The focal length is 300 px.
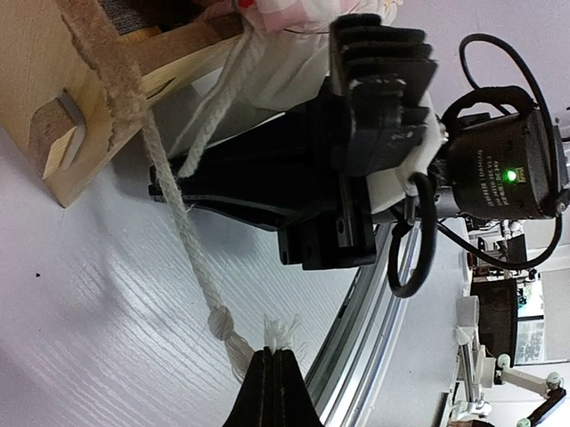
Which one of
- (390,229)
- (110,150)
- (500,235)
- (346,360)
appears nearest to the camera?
(110,150)

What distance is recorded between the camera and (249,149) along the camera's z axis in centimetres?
14.0

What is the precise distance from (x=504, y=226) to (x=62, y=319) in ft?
10.345

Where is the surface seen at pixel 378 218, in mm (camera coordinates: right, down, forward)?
(58, 6, 165)

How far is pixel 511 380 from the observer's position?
0.688 metres

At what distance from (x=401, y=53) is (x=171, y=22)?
0.083 m

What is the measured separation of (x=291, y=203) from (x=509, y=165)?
0.106 m

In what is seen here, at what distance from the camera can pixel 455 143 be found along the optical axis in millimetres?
142

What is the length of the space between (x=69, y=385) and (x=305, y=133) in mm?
174

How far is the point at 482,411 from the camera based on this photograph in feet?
7.188

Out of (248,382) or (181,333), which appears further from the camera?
(181,333)

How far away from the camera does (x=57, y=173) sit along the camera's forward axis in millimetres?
100

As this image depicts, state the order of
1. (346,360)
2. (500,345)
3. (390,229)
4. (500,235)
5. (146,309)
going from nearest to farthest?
1. (146,309)
2. (346,360)
3. (390,229)
4. (500,345)
5. (500,235)

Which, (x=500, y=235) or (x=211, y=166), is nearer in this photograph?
(x=211, y=166)

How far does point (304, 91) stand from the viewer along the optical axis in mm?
127

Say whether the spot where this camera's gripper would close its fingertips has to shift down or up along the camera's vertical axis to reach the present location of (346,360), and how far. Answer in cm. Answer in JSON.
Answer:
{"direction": "down", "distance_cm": 9.5}

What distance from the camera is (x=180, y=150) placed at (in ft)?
0.461

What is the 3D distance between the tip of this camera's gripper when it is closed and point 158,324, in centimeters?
9.1

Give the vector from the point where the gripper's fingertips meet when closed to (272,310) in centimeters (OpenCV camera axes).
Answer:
(-0.3, 2.3, 12.5)

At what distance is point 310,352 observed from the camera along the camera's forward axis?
0.793 ft

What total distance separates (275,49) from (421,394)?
544 mm

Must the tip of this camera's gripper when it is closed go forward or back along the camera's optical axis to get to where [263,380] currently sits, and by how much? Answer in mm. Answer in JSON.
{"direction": "back", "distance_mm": 19}

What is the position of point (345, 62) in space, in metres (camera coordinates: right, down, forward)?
(0.016, -0.034, 0.064)

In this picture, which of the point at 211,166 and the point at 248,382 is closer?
the point at 248,382

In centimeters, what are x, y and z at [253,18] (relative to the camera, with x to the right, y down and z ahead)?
(-0.7, -5.8, 8.0)

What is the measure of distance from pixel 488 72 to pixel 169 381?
78.5 cm

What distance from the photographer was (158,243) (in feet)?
0.537
